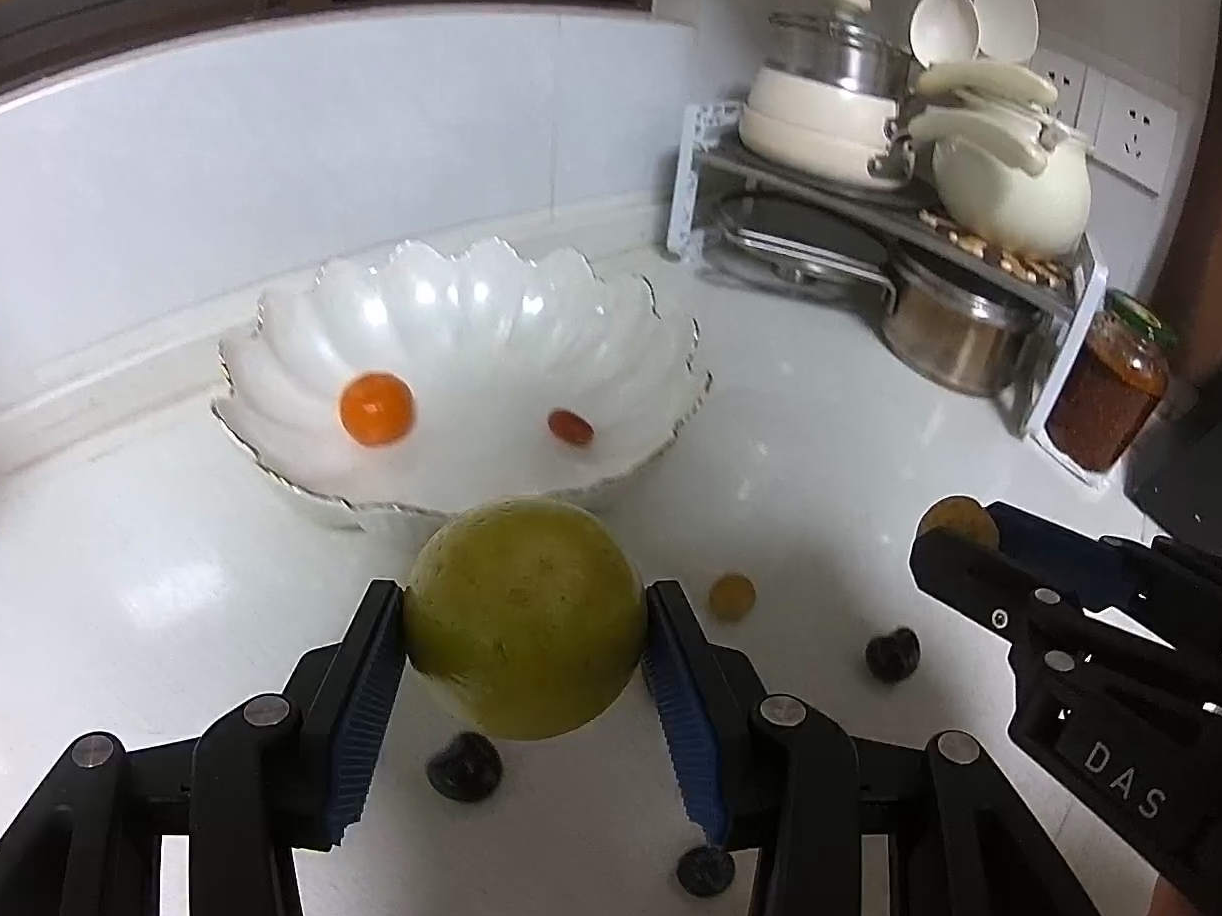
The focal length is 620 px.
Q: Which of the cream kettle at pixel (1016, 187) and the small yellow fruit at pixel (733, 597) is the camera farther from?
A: cream kettle
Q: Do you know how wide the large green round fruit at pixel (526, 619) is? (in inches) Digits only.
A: 1.6
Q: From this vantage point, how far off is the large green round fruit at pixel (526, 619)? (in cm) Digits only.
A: 9.6
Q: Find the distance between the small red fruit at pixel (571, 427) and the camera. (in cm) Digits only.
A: 36.6
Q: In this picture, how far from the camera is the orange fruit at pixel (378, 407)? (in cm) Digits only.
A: 34.9
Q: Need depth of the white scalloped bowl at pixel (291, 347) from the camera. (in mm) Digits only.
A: 388
